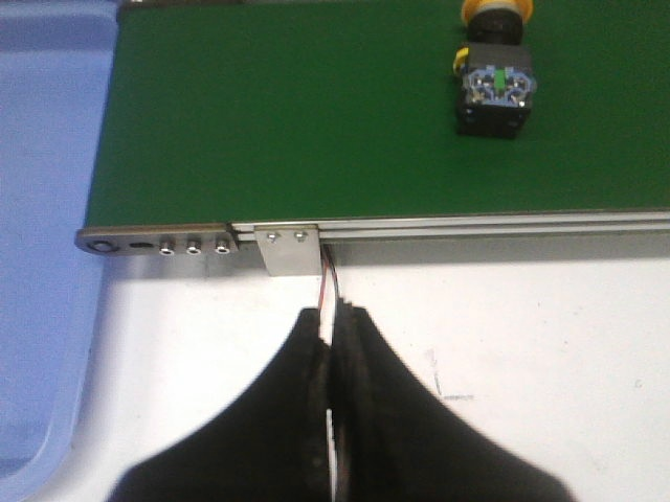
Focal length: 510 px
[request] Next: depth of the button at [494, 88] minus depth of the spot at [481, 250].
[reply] -6.9 centimeters.
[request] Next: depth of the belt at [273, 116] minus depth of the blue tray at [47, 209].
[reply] -5.2 centimeters.
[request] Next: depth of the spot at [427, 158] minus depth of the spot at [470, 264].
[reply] -5.0 centimeters.
